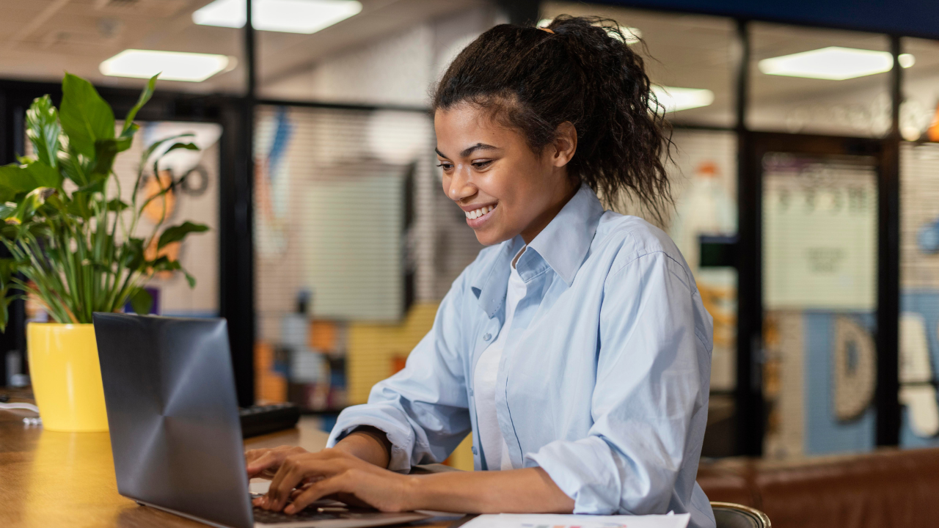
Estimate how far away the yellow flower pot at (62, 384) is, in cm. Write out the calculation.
Edges: (58, 323), (73, 431)
True span ≈ 21.5 cm
Span in pixels = √((73 − 58)² + (431 − 323)²) = 109 px
Focal length ≈ 870 px
Depth = focal length × true span / span in pixels = 870 × 21.5 / 109 = 171.6 cm
